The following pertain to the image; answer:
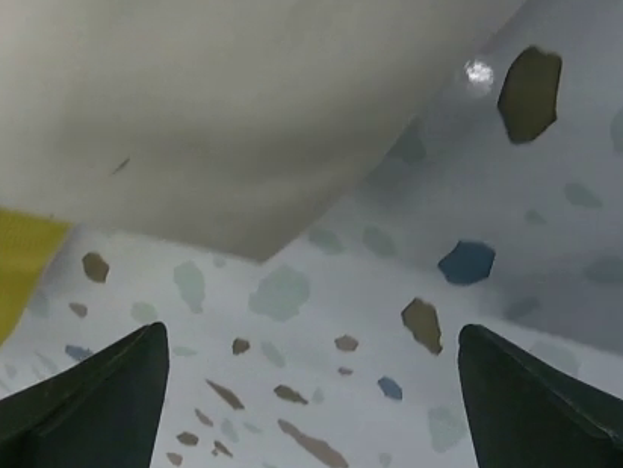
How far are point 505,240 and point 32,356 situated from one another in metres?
0.238

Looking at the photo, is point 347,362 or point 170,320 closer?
point 347,362

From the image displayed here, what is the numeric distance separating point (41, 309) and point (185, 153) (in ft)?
0.596

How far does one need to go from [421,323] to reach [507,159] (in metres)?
0.056

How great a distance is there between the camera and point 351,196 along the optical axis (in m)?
0.157

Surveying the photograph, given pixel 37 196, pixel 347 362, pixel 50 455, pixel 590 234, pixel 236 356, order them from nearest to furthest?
1. pixel 50 455
2. pixel 37 196
3. pixel 590 234
4. pixel 347 362
5. pixel 236 356

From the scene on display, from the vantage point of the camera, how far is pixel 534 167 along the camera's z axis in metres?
0.132

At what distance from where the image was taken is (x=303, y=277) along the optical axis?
0.180 meters

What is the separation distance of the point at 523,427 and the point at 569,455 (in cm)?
1.8

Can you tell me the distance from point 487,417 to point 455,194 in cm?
5.2

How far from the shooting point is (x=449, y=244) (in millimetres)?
152

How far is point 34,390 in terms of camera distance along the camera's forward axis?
99 mm

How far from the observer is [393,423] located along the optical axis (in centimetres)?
19.6

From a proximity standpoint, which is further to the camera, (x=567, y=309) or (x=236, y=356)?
(x=236, y=356)

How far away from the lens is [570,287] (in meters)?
0.143

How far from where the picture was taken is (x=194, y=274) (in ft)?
0.659

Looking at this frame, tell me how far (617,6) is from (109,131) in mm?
94

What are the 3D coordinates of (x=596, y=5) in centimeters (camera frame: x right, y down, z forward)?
(5.3, -4.2, 11.2)

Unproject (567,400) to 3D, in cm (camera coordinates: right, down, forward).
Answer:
(4.1, 2.7, 9.3)

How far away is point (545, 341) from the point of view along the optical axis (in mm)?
154

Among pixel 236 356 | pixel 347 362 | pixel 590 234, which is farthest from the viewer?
pixel 236 356

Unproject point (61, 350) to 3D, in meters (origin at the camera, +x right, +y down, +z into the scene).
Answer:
(-0.114, 0.053, 0.268)
